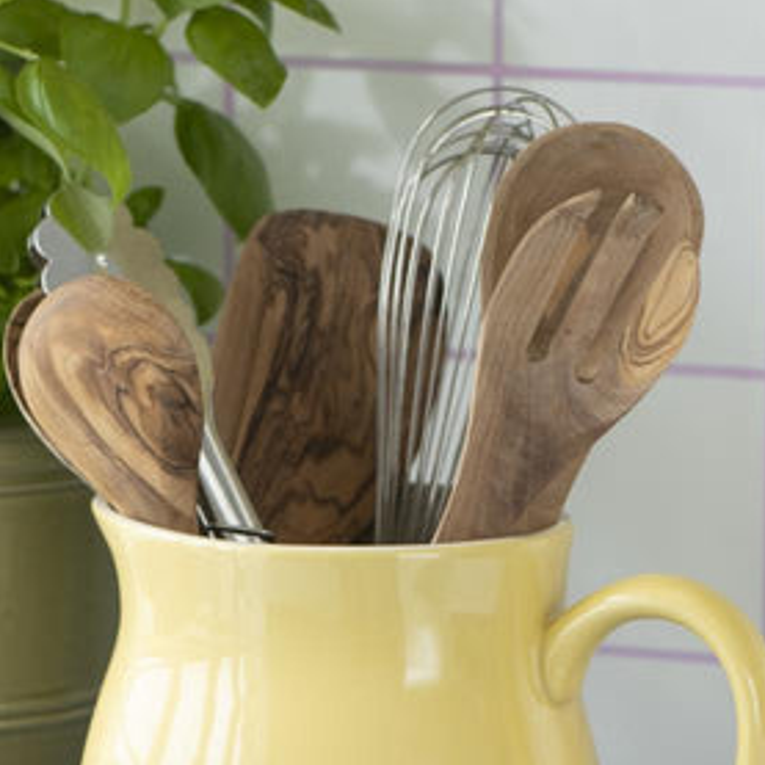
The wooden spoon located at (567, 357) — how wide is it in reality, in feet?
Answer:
About 0.2 feet.
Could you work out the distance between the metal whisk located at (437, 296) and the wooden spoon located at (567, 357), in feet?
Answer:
About 0.5 feet.
